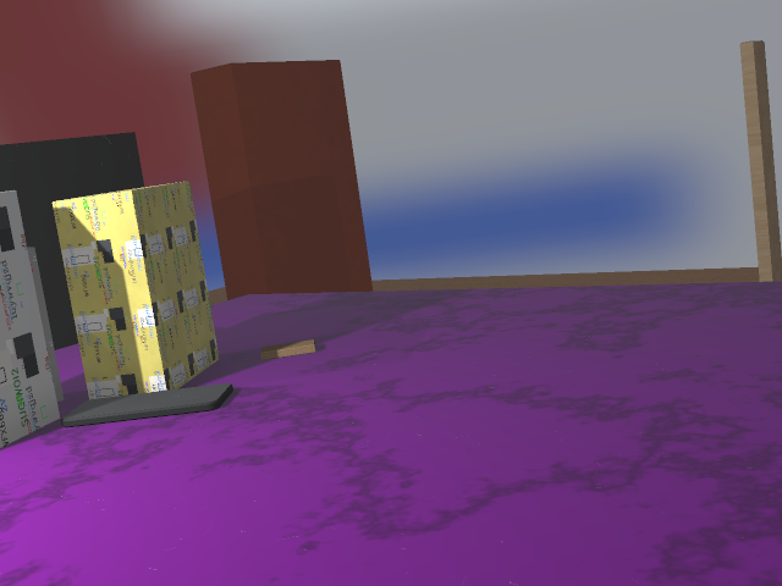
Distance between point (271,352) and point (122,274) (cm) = 20
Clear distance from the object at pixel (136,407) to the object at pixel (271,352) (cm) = 13
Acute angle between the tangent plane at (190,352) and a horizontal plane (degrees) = 90
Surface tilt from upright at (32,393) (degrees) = 0
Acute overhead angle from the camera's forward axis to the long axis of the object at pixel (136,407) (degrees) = 86
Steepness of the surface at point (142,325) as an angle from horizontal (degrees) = 90
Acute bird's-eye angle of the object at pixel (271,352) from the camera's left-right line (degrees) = 4
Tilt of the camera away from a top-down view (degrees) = 81
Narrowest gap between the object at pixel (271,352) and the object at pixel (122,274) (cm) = 5
